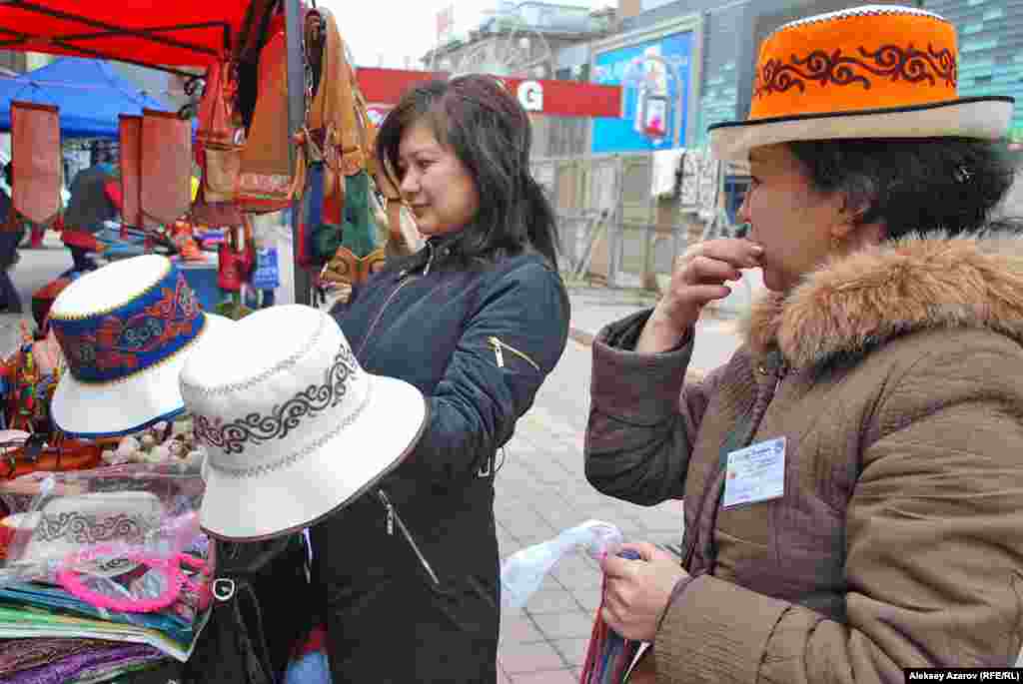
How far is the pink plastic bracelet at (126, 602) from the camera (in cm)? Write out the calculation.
Edge pixels: (64, 562), (206, 574)
Real size ≈ 23.9 cm
Size in pixels = √((206 - 64)² + (574 - 562)²) = 143 px
Focal length ≈ 830 px
Depth = focal length · real size / size in pixels = 830 · 23.9 / 143 = 138.7 cm
